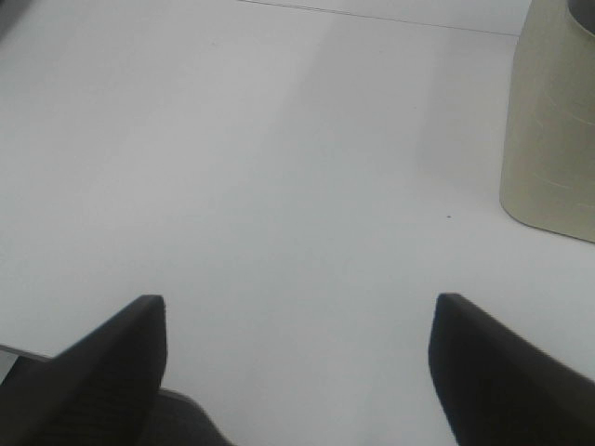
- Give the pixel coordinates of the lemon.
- There isn't a lemon in this view.
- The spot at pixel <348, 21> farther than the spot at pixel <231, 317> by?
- 27 centimetres
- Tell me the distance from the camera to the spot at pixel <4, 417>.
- 7 centimetres
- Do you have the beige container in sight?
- Yes
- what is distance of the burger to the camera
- I can't find the burger in this picture.
